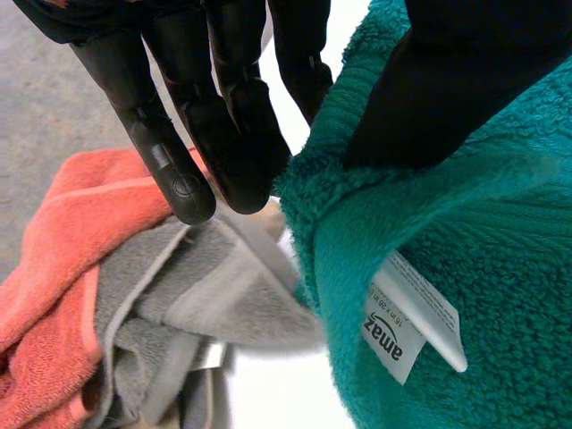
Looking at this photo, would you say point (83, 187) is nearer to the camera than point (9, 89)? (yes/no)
yes
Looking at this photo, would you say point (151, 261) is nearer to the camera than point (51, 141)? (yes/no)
yes
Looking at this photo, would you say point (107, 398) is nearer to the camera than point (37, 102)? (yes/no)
yes
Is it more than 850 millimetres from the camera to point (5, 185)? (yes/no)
no
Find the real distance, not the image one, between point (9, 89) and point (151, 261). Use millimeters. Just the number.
399
